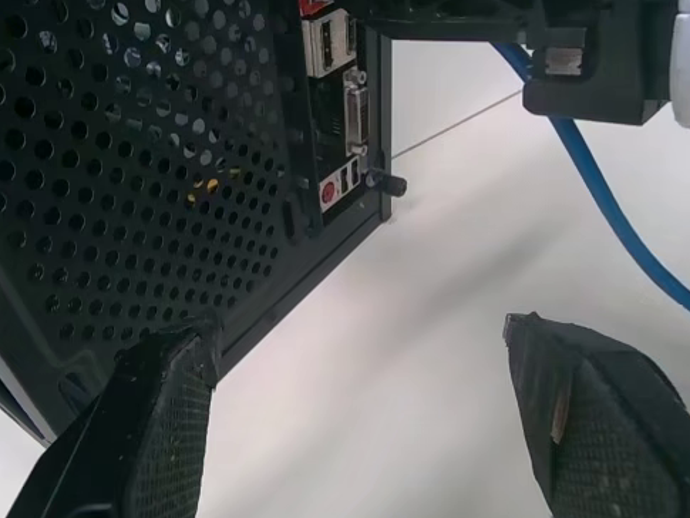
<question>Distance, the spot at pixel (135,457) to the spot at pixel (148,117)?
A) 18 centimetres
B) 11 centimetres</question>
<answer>B)</answer>
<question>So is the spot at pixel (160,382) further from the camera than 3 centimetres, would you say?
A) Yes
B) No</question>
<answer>A)</answer>
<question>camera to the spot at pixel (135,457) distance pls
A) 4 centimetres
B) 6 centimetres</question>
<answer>B)</answer>
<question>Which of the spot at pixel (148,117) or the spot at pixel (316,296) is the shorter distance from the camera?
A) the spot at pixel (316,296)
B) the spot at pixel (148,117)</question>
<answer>B)</answer>
